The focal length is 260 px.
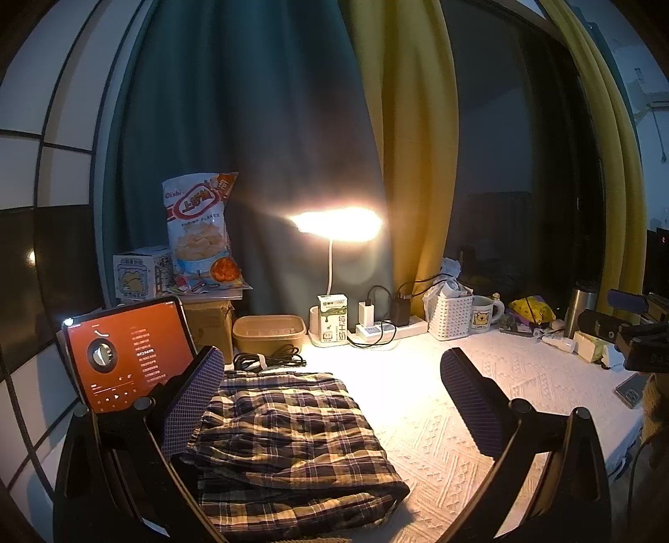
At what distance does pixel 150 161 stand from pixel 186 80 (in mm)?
238

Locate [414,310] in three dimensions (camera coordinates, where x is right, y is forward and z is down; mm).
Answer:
(221, 674, 92)

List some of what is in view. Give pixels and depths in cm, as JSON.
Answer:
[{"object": "milk carton", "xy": [333, 320], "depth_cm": 58.8}, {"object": "white textured tablecloth", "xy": [433, 432], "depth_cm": 31.5}, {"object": "plaid pants", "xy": [289, 439], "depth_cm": 25.9}, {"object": "white basket", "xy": [450, 313], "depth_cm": 57.9}, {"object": "lit tablet", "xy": [126, 355], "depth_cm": 30.5}, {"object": "brown tub", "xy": [270, 332], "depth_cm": 53.9}]

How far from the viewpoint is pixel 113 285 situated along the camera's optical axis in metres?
0.43

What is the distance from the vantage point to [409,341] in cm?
60.6

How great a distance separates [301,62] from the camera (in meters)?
0.45

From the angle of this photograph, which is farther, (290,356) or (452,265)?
(452,265)

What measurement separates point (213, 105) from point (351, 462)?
0.76m

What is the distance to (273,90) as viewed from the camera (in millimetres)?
468

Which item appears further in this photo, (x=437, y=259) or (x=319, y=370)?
(x=437, y=259)

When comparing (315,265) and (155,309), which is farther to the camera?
(315,265)

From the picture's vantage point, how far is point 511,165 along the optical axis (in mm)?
850

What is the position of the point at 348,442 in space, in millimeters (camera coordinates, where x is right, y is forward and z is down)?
(18, 275, 207)

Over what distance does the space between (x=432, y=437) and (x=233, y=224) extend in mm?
594

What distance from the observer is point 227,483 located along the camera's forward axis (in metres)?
0.19

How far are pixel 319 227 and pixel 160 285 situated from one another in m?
0.37

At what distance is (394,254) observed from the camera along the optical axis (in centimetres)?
63.2

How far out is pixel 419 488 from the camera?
0.22m
